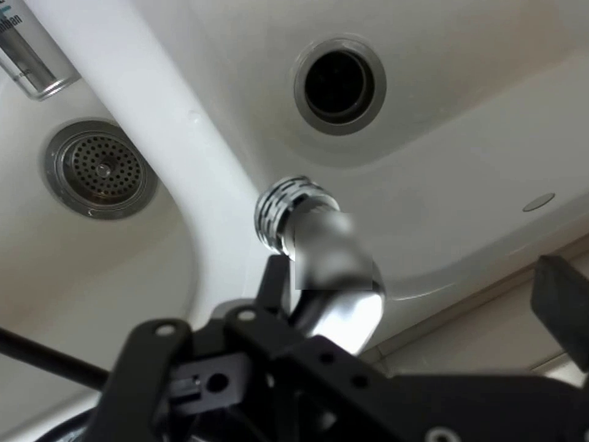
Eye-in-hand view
Of the two, the point at (586, 175) and the point at (57, 303), the one nearest the camera is the point at (586, 175).
The distance from the camera to the point at (155, 250) is 21 inches.
The point at (151, 107) lies at roughly 12 inches from the camera.
The point at (351, 188) has a depth from the camera of 22 inches.
The camera sees the point at (88, 56) at a depth of 11 inches.
The point at (233, 98) is at a depth of 20 inches.
